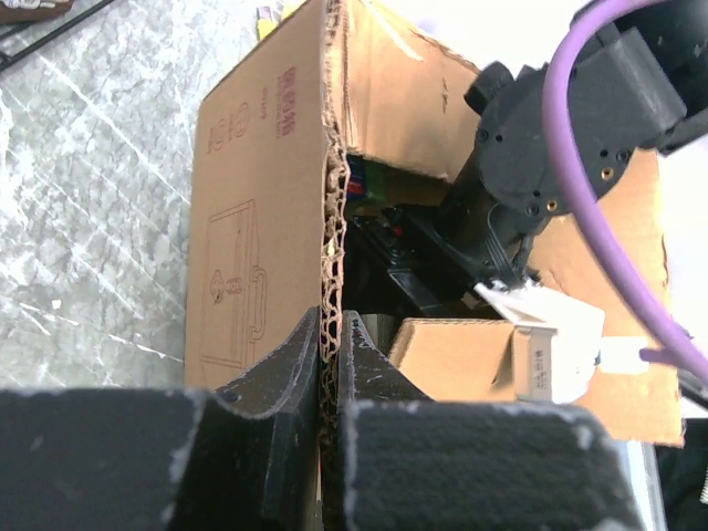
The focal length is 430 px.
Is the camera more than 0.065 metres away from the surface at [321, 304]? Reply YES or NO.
YES.

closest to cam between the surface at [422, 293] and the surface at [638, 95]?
surface at [638, 95]

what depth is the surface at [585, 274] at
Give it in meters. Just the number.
0.29

